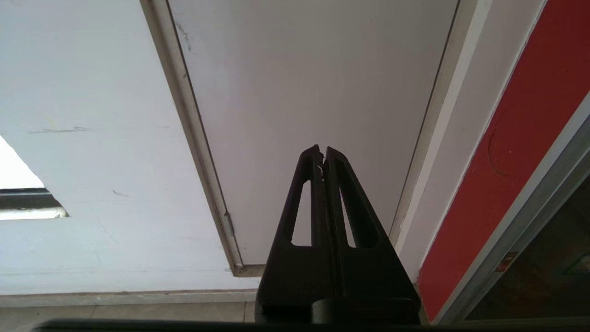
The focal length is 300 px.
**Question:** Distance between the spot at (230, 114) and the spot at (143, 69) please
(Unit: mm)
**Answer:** Roughly 187 mm in a straight line.

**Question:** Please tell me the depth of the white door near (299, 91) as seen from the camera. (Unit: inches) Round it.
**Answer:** It's about 25 in away.

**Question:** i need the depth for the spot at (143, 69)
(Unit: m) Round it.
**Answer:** 0.56 m, roughly.

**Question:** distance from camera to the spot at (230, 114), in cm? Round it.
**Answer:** It's roughly 66 cm from the lens.

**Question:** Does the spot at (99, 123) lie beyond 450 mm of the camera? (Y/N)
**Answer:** Y

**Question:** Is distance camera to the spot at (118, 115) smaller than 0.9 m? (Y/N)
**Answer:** Y

